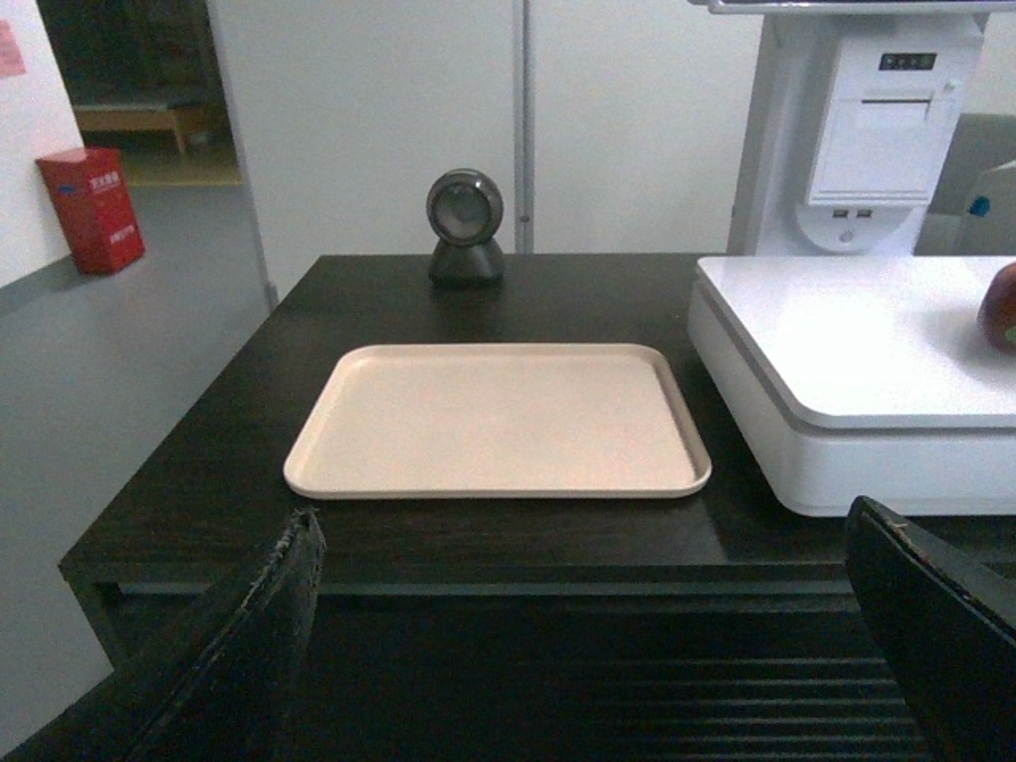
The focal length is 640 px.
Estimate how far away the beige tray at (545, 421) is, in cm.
51.0
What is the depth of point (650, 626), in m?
0.397
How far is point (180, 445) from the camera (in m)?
0.501
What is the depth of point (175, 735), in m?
0.065
